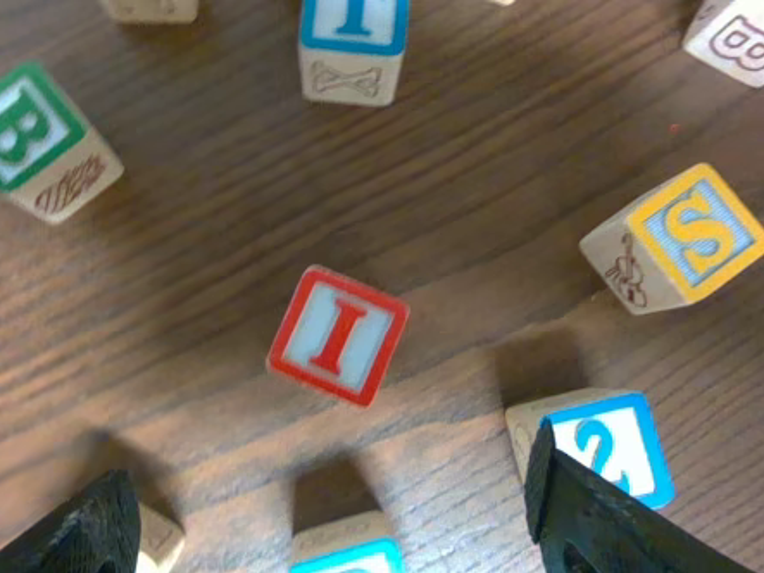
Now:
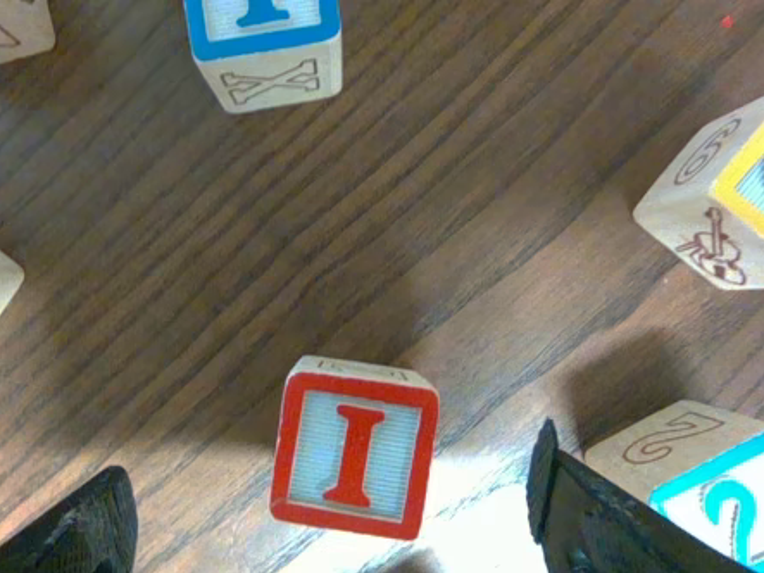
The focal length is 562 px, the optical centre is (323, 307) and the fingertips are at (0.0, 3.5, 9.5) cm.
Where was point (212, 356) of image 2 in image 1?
[245, 266]
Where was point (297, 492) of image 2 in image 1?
[290, 353]
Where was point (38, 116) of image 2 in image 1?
[168, 64]
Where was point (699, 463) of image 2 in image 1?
[578, 404]
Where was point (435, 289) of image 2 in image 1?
[424, 259]
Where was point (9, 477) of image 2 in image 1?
[64, 317]
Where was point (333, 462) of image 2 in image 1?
[322, 337]
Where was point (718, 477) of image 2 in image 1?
[590, 417]
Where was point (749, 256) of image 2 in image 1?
[647, 277]
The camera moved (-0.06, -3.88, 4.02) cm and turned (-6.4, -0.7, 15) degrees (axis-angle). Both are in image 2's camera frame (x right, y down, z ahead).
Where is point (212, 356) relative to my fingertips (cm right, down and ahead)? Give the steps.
In image 1: (245, 266)
Lens distortion: small
Corrected for the turn = (245, 266) rotated by (6.4, 0.7, -15) degrees = (235, 224)
Disparity in y = 224 - 356 = -132 px
Pixels from centre = 224 - 307 = -83 px
Depth = (focal length × move down - pixels from centre × move ahead) / disparity = (562 × (-3.88) - (-83) × 4.02) / (-132) = (-2180.56 - (-333.66)) / (-132) = -1846.9 / (-132) = 14.0 cm
Right of the camera = (x - centre x) × depth / focal length = (212 - 323) × 14.0 / 562 = -2.8 cm
Down from the camera = (y - centre y) × depth / focal length = (356 - 307) × 14.0 / 562 = 1.2 cm
Offset = (right, down, depth) - fingertips = (-2.8, 1.2, 14.0) - (0.0, 3.5, 9.5) = (-2.8, -2.3, 4.5) cm
Between the fingers? no
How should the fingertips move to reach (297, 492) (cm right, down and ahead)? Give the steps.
In image 1: (290, 353)
Lens distortion: small
Corrected for the turn = (290, 353) rotated by (6.4, 0.7, -15) degrees = (302, 297)
Disparity in y = 297 - 492 = -195 px
Pixels from centre = 297 - 307 = -10 px
Depth = (focal length × move down - pixels from centre × move ahead) / disparity = (562 × (-3.88) - (-10) × 4.02) / (-195) = (-2180.56 - (-40.2)) / (-195) = -2140.36 / (-195) = 11.0 cm
Right of the camera = (x - centre x) × depth / focal length = (297 - 323) × 11.0 / 562 = -0.5 cm
Down from the camera = (y - centre y) × depth / focal length = (492 - 307) × 11.0 / 562 = 3.6 cm
Offset = (right, down, depth) - fingertips = (-0.5, 3.6, 11.0) - (0.0, 3.5, 9.5) = (-0.5, 0.1, 1.5) cm
Between the fingers? maybe
